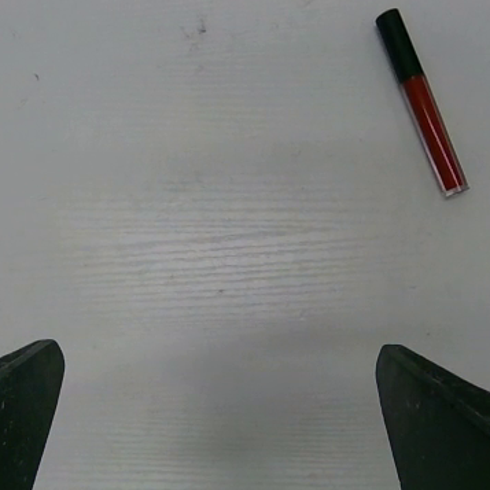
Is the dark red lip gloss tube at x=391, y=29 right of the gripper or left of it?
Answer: right
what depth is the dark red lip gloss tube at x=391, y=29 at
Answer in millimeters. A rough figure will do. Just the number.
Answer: 278
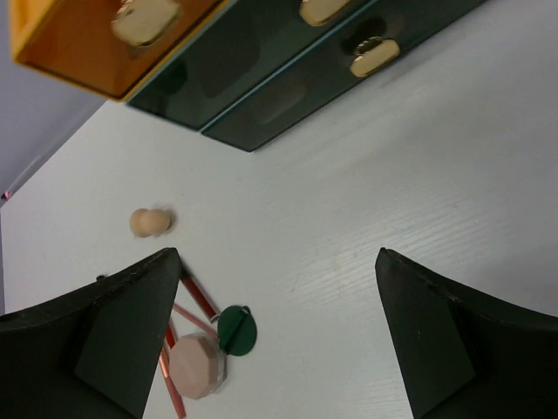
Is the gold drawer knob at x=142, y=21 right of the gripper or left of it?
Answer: left
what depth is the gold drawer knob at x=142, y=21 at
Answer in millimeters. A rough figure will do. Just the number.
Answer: 187
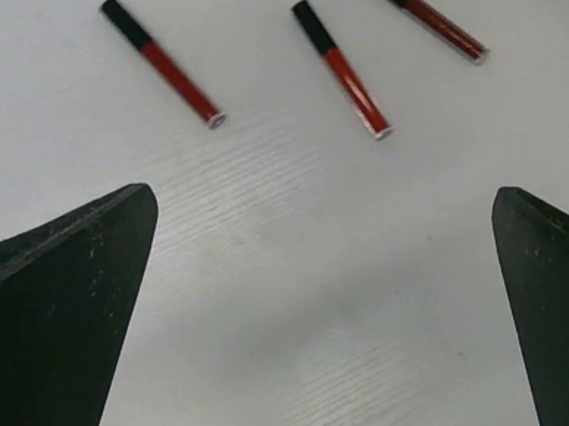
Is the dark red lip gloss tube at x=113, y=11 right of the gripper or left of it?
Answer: left
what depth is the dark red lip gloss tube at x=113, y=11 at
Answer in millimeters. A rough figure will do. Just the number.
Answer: 355
